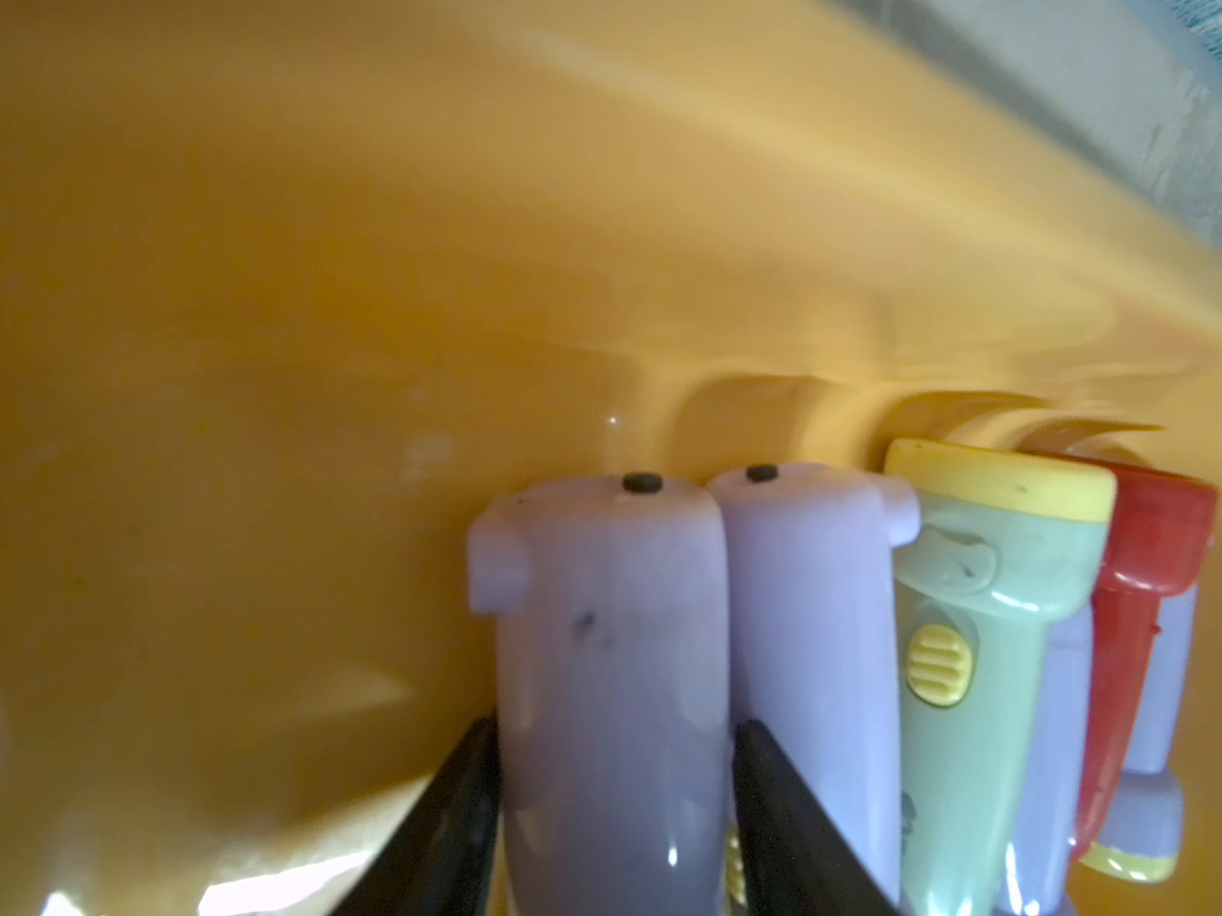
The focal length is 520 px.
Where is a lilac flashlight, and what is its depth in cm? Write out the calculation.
Position in the image: (611, 633)
Edges: (498, 706), (727, 703)
Span in the image = sqrt((727 - 498)^2 + (706 - 703)^2) = 229 px
Real span ≈ 3.5 cm
Depth = focal length * real span / span in the image = 520 * 3.5 / 229 = 7.9 cm
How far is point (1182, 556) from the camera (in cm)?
14.7
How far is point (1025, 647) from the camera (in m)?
0.115
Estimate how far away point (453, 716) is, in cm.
9.6
